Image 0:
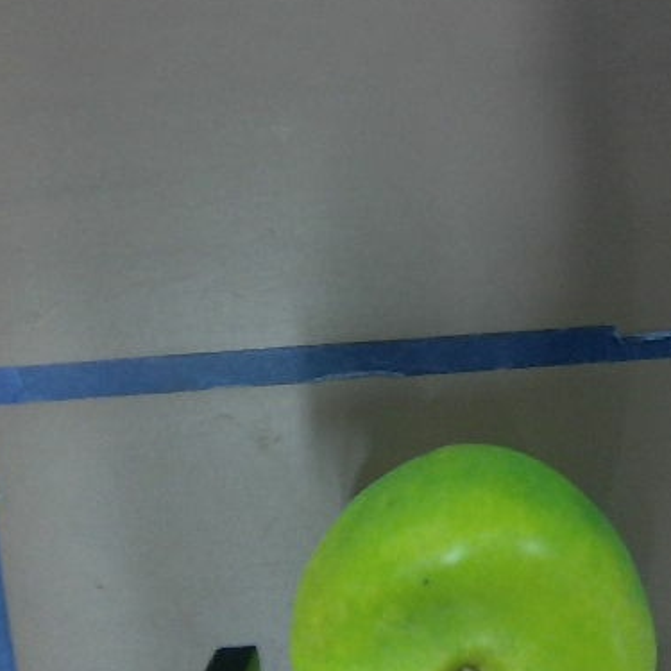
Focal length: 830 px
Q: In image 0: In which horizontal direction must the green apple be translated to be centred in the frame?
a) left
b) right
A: a
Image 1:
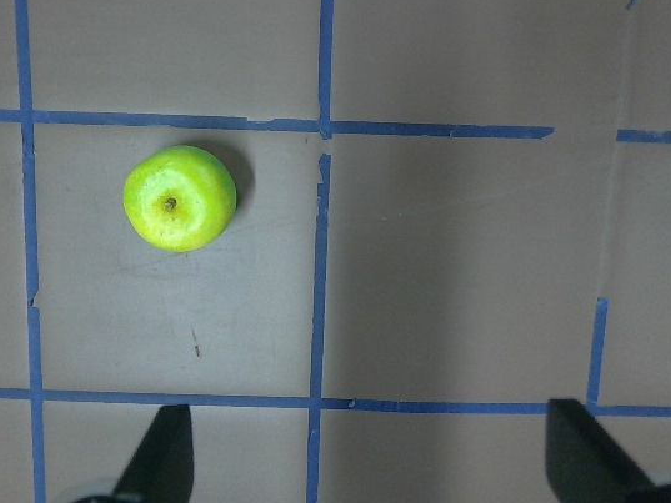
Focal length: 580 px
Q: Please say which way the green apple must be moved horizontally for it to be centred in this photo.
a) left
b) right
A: b
